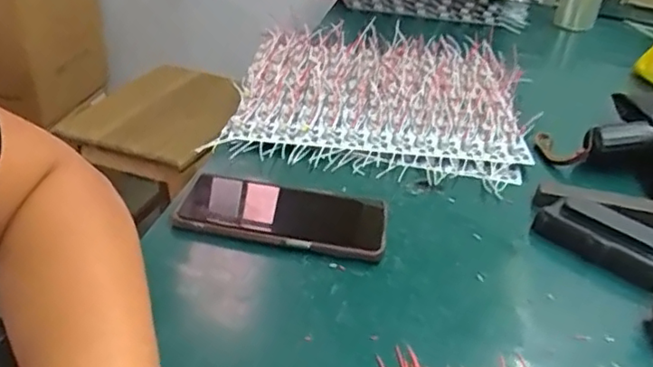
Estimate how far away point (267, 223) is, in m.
0.479
